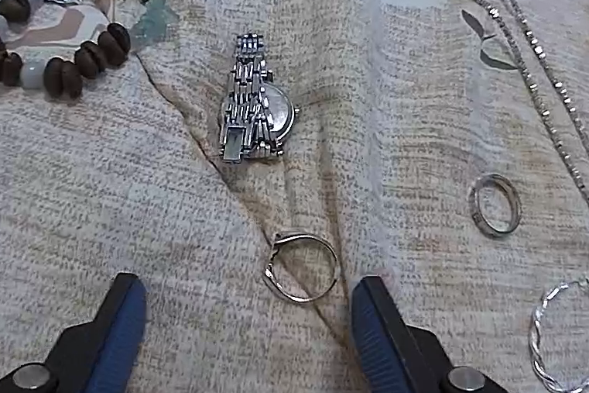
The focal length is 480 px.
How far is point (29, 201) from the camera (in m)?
0.12
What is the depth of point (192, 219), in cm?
12.7
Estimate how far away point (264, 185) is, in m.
0.13
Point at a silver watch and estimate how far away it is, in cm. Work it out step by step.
Location: (257, 112)
Edge pixels: (227, 95), (297, 110)
Apparent size = √((297 − 227)² + (110 − 95)²) = 72 px
True size ≈ 2.1 cm
Distance from the camera = focal length × true size / apparent size = 480 × 2.1 / 72 = 14.0 cm
